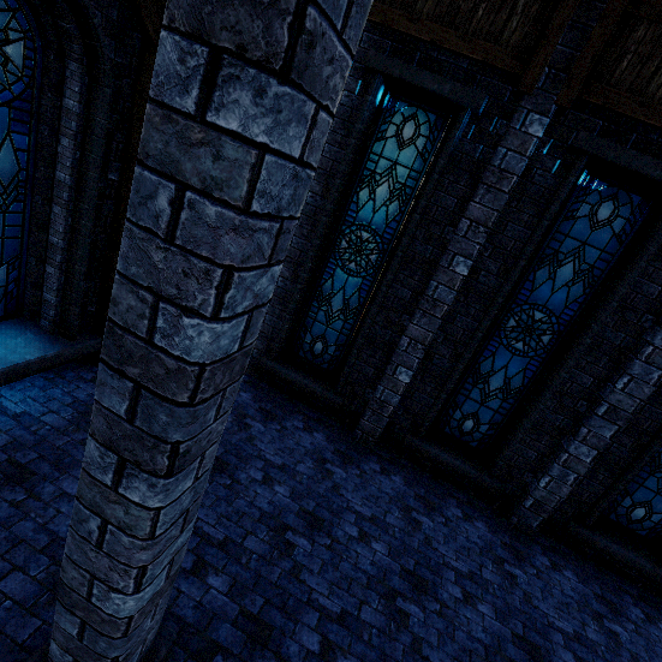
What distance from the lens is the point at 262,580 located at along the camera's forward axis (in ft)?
13.3

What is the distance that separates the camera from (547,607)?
16.7ft

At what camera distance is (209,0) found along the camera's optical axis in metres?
1.15

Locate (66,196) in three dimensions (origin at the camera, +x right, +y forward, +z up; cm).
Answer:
(-312, 471, 159)

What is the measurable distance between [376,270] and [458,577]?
15.3ft

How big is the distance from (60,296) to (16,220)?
998 millimetres

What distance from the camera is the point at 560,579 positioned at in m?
5.65

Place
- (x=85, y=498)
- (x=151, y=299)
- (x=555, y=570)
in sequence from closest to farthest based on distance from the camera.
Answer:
(x=151, y=299) < (x=85, y=498) < (x=555, y=570)

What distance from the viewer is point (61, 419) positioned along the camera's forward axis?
5001mm

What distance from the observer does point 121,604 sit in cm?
202

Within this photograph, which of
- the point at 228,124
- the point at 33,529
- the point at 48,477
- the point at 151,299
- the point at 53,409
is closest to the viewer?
the point at 228,124

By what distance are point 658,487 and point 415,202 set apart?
597 cm

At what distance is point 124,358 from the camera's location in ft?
5.18

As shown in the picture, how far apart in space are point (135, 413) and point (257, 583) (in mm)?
3322

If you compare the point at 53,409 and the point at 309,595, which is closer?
the point at 309,595

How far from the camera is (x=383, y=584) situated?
453 cm

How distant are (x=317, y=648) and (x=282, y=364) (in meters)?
4.36

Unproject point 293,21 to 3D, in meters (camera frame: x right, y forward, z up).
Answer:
(-0.10, 1.11, 0.87)

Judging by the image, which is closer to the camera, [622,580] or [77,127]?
[77,127]

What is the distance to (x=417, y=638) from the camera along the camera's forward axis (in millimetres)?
4090

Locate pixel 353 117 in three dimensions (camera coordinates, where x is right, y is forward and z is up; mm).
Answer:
(350, 5807, 3189)

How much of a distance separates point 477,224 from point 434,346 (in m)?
2.00

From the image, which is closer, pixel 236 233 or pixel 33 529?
pixel 236 233
